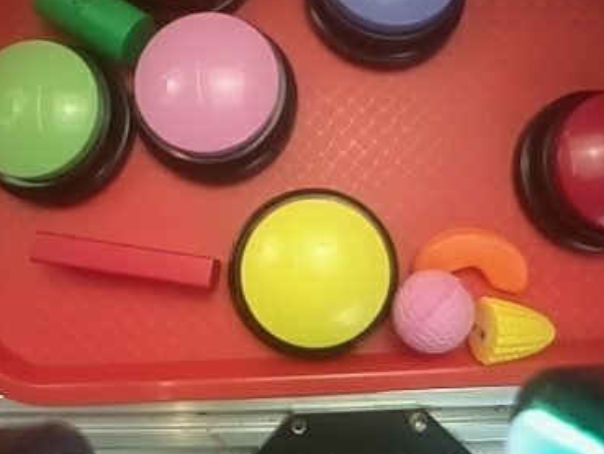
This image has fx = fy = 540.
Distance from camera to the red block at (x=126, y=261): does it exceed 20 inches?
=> no
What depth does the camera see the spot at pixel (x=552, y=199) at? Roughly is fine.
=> about 10 inches
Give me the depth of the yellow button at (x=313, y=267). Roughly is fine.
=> about 10 inches
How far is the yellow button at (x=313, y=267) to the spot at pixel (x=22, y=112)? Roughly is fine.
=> about 6 inches
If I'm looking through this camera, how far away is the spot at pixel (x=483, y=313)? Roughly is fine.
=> about 10 inches
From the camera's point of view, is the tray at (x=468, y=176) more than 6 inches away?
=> yes
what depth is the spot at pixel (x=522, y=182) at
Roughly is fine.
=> about 11 inches
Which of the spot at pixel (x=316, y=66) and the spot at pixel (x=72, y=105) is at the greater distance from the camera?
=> the spot at pixel (x=316, y=66)
